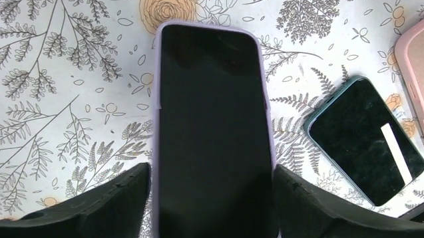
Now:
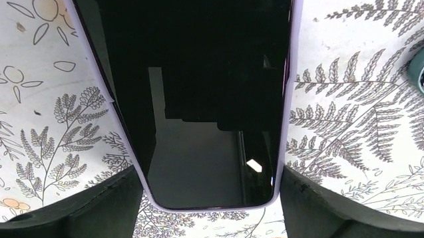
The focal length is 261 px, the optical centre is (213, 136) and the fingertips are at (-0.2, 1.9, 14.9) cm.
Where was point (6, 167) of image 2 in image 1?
[67, 169]
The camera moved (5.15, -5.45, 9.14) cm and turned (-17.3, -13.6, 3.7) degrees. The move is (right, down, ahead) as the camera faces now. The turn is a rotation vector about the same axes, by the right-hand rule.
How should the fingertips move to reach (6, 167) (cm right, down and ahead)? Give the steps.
In image 1: (67, 169)
Lens distortion: small
Corrected for the turn = (67, 169) rotated by (17.3, 13.6, -3.7) degrees = (140, 97)
Disparity in x = 140 - 6 = 134 px
Pixels from centre = 140 - 213 = -73 px
Depth = (focal length * move right - pixels from centre * move ahead) / disparity = (261 * 5.15 - (-73) * 9.14) / 134 = (1344.15 - (-667.22)) / 134 = 2011.37 / 134 = 15.0 cm
Right of the camera ~ -12.1 cm
Down from the camera ~ 1.8 cm
Offset = (right, down, depth) - fingertips = (-12.1, 1.8, 15.0) - (-0.2, 1.9, 14.9) = (-11.9, -0.1, 0.1) cm
Between the fingers? no
